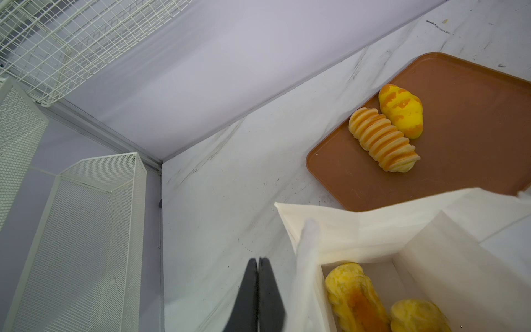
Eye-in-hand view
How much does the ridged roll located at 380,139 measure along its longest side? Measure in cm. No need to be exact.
Estimated 14 cm.

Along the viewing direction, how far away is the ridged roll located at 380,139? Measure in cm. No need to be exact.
Close to 35 cm.

